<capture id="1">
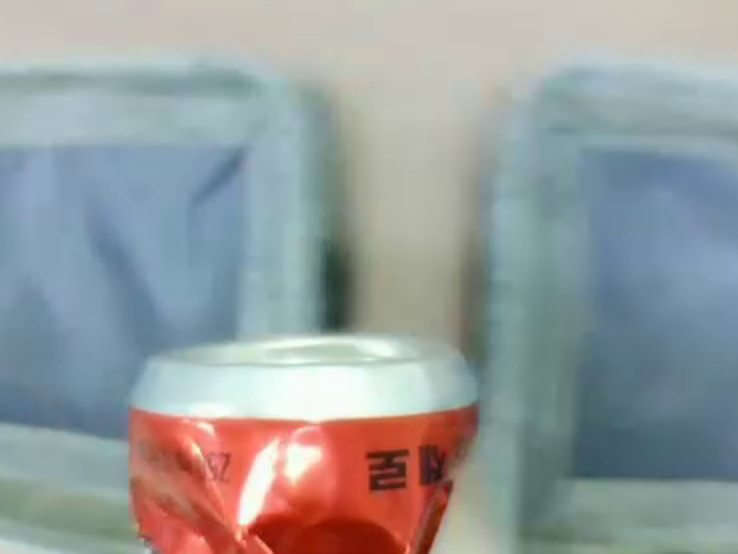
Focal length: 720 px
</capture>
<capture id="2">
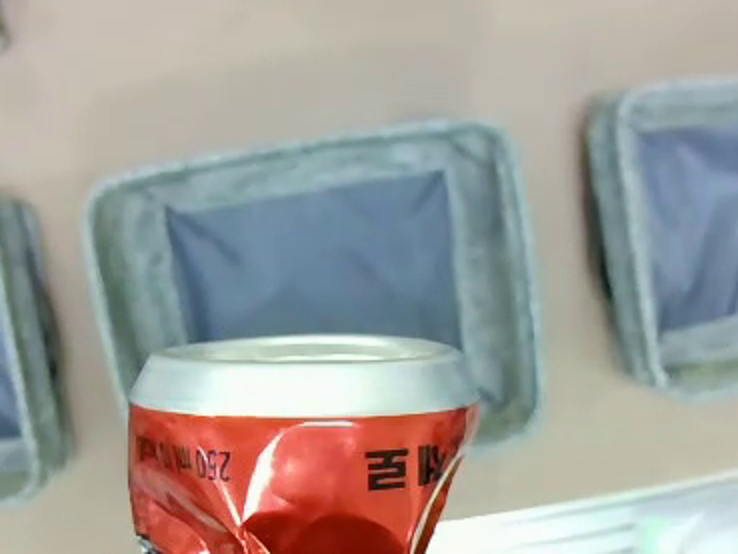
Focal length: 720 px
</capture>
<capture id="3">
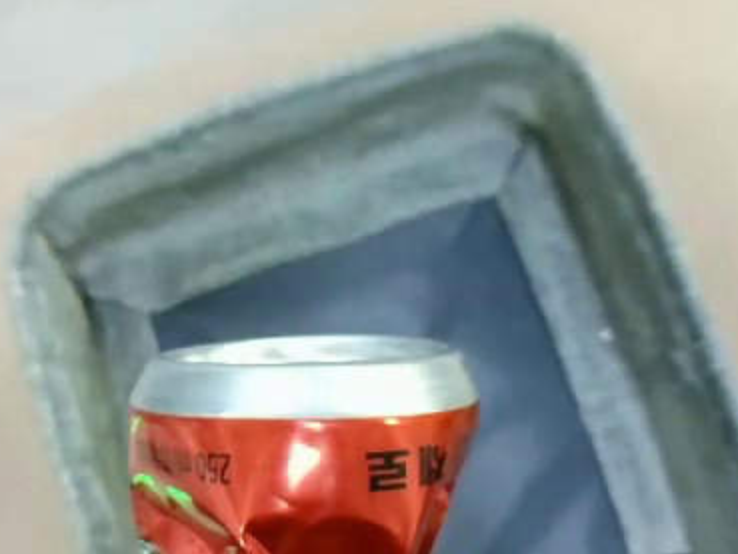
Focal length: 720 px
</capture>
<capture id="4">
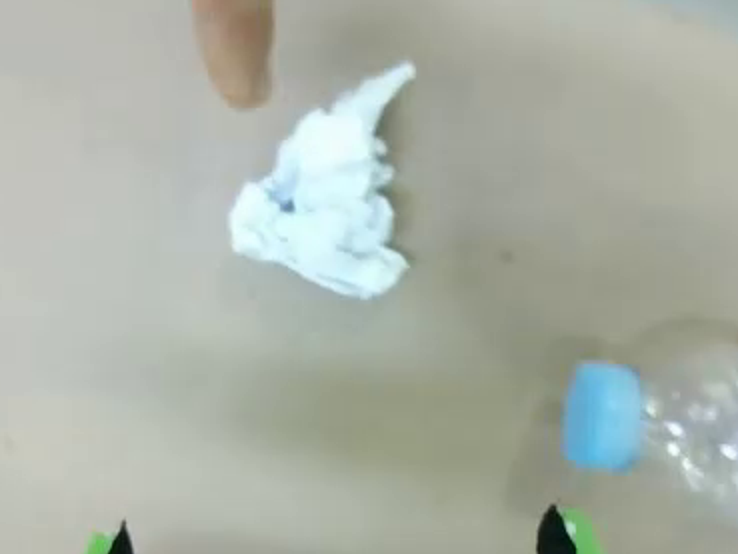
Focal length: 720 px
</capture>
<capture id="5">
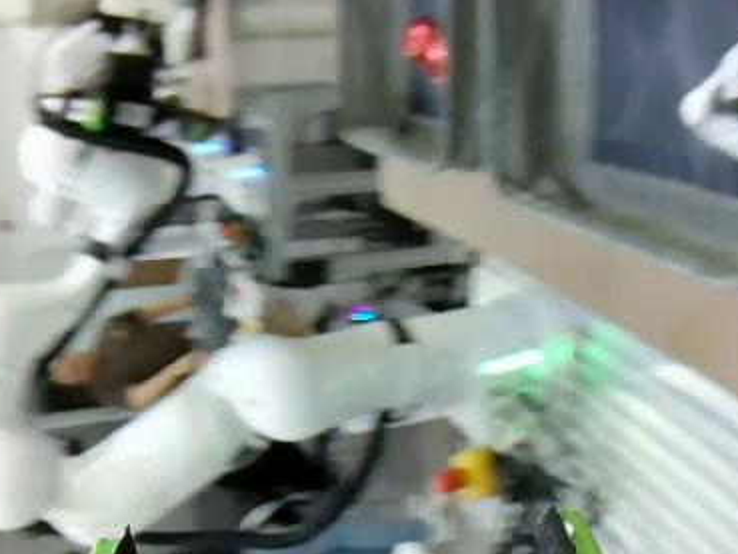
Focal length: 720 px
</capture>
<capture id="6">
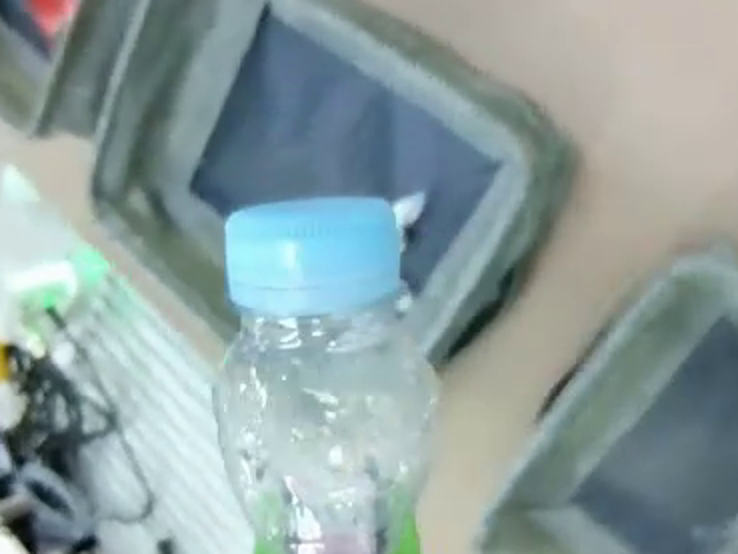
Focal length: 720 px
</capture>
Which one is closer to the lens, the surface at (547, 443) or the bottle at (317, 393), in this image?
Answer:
bottle at (317, 393)
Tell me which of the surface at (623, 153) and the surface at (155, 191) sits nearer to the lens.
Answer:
surface at (623, 153)
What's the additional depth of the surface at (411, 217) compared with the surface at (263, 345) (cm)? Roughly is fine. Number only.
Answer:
35
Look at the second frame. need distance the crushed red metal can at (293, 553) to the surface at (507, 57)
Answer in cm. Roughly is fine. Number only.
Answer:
49
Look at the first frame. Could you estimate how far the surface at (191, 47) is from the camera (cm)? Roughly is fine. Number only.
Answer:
34
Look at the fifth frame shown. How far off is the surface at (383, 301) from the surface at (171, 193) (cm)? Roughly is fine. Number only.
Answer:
194
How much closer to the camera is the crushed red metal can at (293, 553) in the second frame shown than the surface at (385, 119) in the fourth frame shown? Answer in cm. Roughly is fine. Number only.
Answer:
13
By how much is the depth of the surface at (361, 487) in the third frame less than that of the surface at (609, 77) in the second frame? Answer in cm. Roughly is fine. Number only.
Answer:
44
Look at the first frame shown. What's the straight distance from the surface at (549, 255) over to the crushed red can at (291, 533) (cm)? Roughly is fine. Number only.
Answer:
25
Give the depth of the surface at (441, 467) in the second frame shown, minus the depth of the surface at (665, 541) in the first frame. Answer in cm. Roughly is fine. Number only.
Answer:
-22
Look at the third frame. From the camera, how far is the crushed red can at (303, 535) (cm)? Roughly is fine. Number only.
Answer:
10
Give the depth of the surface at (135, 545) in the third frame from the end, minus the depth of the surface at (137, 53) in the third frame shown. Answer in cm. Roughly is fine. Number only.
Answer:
-106
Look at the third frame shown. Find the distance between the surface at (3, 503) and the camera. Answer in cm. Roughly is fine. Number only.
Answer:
29
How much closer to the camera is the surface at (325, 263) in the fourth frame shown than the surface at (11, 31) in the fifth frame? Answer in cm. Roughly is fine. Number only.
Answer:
456
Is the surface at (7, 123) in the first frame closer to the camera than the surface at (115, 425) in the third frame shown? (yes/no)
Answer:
no
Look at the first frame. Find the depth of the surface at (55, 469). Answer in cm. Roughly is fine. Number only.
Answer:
37
